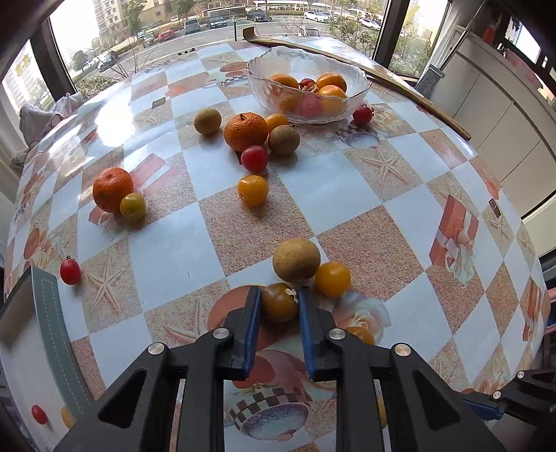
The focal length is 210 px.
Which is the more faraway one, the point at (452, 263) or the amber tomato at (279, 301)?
The point at (452, 263).
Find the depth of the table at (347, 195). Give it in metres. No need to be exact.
~0.16 m.
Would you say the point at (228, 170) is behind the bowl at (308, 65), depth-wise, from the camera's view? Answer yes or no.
No.
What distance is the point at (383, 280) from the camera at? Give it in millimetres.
~135 mm.
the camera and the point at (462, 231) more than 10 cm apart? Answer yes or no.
Yes.
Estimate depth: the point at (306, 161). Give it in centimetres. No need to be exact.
~17 cm.
